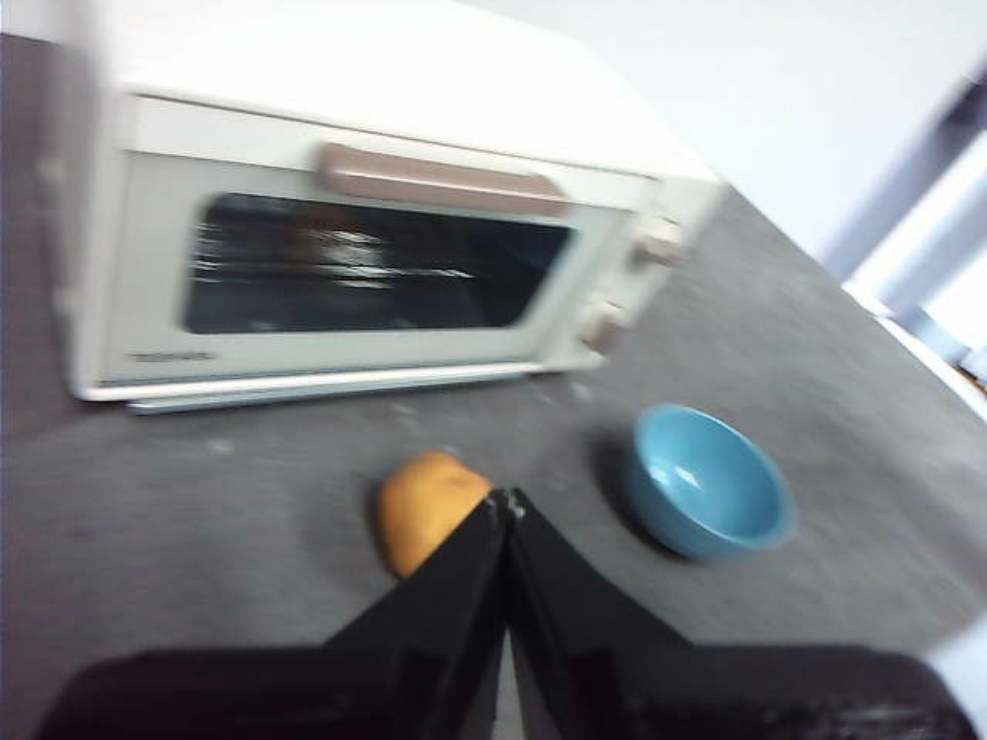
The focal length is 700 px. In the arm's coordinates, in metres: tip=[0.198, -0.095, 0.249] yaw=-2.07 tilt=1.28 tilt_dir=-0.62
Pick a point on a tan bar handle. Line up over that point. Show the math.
Tan bar handle: pixel (361, 173)
Going straight down, the gripper lands: below the picture
Gap right in the picture ≈ -0.050 m
Gap up in the picture ≈ 0.211 m
Picture right, in the arm's axes = (cos(yaw), sin(yaw)) = (cos(-2.07), sin(-2.07)) = (-0.479, -0.878)
Picture up, in the arm's axes = (-sin(yaw), cos(yaw)) = (0.878, -0.479)
Move = gap right * picture right + gap up * picture up = -0.050 * (-0.479, -0.878) + 0.211 * (0.878, -0.479) = (0.209, -0.057) m
Target = tip + move = (0.198, -0.095) + (0.209, -0.057) = (0.407, -0.152) m
Length of the move = sqrt(0.209^2 + (-0.057)^2) = 0.217 m
Lined up before moving (within 0.02 m)? 0.217 >= 0.02, so no
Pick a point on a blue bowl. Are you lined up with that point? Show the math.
Blue bowl: pixel (711, 497)
Going straight down, the gripper lands: below the picture
Gap right in the picture ≈ 0.259 m
Gap up in the picture ≈ 0.278 m
Picture right, in the arm's axes = (cos(yaw), sin(yaw)) = (cos(-2.07), sin(-2.07)) = (-0.479, -0.878)
Picture up, in the arm's axes = (-sin(yaw), cos(yaw)) = (0.878, -0.479)
Move = gap right * picture right + gap up * picture up = 0.259 * (-0.479, -0.878) + 0.278 * (0.878, -0.479) = (0.120, -0.361) m
Target = tip + move = (0.198, -0.095) + (0.120, -0.361) = (0.318, -0.456) m
Length of the move = sqrt(0.120^2 + (-0.361)^2) = 0.380 m
Lined up (within 0.02 m)? 0.380 >= 0.02, so no
